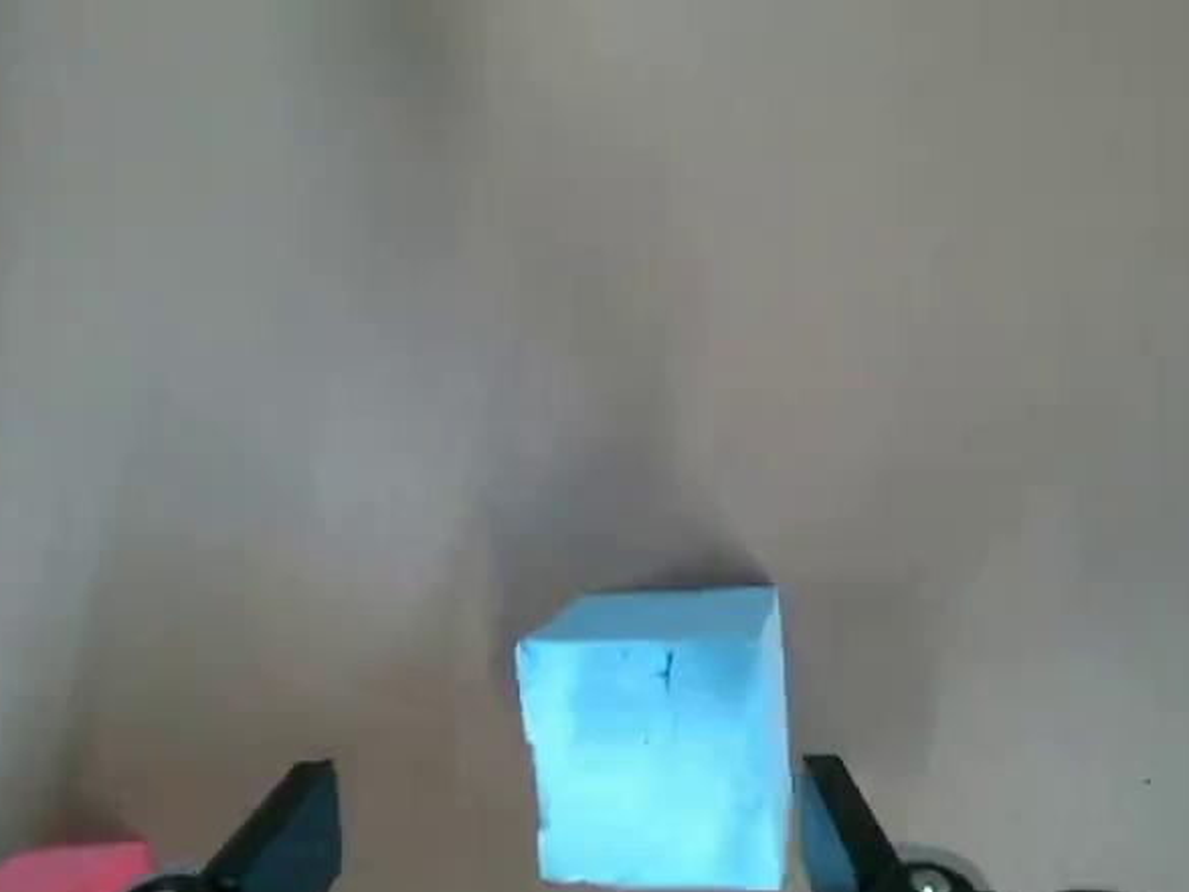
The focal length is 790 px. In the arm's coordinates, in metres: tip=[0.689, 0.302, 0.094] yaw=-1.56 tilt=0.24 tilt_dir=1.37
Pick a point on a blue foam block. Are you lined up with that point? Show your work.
Blue foam block: at (658, 739)
Going straight down, the gripper lands at: (613, 712)
Error right in the image ≈ 0.011 m
Error up in the image ≈ -0.006 m
Image right, in the arm's axes = (cos(yaw), sin(yaw)) = (cos(-1.56), sin(-1.56)) = (0.011, -1.000)
Image up, in the arm's axes = (-sin(yaw), cos(yaw)) = (1.000, 0.011)
Move = error right * image right + error up * image up = 0.011 * (0.011, -1.000) + (-0.006) * (1.000, 0.011) = (-0.006, -0.011) m
Target = tip + move = (0.689, 0.302) + (-0.006, -0.011) = (0.683, 0.291) m
Distance to move = sqrt((-0.006)^2 + (-0.011)^2) = 0.013 m
Lined up (within 0.02 m)? 0.013 < 0.02, so yes
